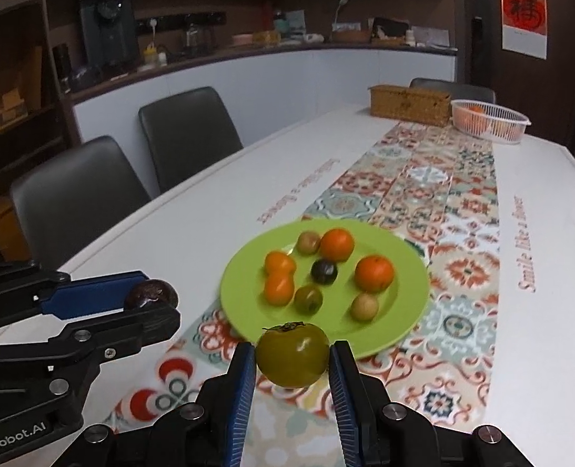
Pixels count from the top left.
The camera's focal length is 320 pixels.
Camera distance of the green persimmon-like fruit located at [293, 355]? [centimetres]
10.9 cm.
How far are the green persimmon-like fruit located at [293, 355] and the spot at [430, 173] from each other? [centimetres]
56.8 cm.
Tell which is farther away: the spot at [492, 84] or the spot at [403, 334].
The spot at [492, 84].
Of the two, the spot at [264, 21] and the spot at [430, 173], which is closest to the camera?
The spot at [430, 173].
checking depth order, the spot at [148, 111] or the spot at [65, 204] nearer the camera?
The spot at [65, 204].
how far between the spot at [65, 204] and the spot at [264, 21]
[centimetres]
198.8 cm.
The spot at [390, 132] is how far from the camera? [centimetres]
82.9 cm.
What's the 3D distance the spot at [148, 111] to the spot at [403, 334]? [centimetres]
105.8 cm.
